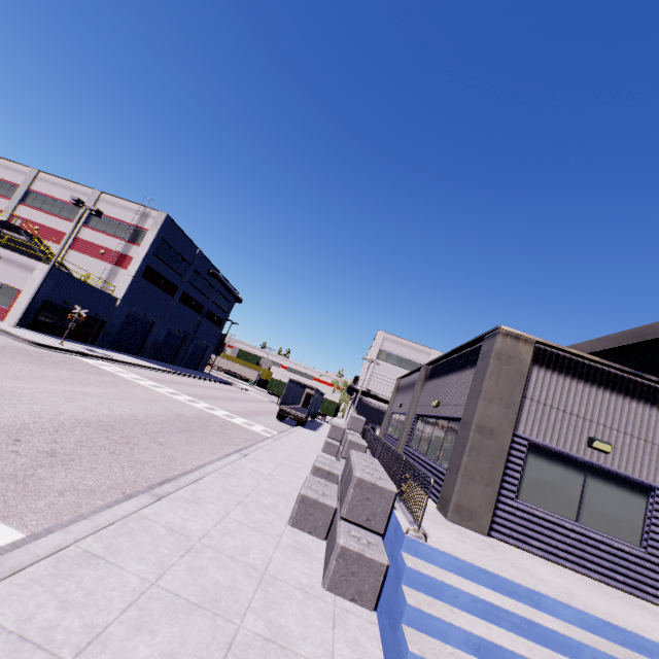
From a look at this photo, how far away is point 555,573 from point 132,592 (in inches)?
311

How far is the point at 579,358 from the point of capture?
8.76 metres

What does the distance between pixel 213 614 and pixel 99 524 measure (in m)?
2.31

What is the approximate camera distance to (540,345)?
8.88 m

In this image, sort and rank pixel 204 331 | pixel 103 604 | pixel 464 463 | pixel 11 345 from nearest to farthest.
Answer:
pixel 103 604, pixel 464 463, pixel 11 345, pixel 204 331

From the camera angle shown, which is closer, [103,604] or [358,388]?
[103,604]

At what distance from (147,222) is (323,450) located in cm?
2978

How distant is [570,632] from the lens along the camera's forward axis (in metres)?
4.87

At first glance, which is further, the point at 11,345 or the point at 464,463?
the point at 11,345

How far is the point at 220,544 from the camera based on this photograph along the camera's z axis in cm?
585

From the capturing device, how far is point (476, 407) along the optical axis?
27.8ft

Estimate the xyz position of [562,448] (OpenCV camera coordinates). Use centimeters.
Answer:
(586, 299, 827)

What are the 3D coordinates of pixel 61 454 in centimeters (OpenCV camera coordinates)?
(-610, 285, 750)

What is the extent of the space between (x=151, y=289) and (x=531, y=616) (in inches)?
1563

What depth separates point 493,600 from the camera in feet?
16.2

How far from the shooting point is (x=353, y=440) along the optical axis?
15.3 meters

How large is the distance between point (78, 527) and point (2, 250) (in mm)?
30813

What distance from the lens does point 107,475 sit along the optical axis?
7.38 metres

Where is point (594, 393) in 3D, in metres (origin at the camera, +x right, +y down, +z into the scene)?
(6.87, 1.67, 8.54)

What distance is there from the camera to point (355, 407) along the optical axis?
4478cm

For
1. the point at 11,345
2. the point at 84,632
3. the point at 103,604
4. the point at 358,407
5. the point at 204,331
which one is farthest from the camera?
the point at 204,331

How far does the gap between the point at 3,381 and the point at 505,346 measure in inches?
623

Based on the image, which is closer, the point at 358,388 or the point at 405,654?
the point at 405,654
